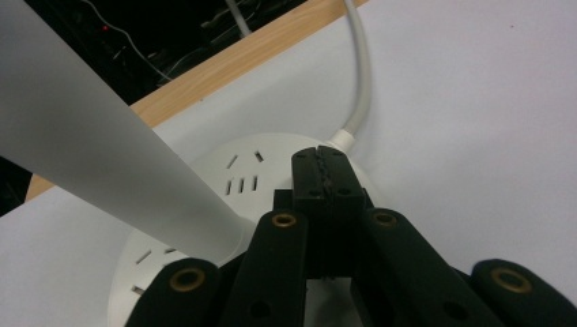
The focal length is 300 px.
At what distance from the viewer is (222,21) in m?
1.721

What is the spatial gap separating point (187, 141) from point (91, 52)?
143.5 cm

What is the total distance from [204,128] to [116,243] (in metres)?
0.090

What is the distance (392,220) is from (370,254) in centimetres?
1.1

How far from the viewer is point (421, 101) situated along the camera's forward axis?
0.513 ft

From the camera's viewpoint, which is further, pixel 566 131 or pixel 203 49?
pixel 203 49

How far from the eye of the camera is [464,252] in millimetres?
109

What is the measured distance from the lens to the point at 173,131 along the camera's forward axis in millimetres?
220

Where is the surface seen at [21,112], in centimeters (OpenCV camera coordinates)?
(-4.6, -0.9, 5.0)

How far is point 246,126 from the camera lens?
0.193 metres

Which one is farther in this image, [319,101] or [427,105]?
[319,101]

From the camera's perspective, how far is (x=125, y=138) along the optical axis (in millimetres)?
65

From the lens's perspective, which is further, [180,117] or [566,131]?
[180,117]

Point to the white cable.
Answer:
(361, 75)

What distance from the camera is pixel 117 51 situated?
1507 mm

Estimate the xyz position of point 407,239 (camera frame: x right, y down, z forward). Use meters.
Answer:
(0.025, 0.016, 0.061)

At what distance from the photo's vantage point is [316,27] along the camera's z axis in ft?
0.855

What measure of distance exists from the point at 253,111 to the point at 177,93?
13.1 cm
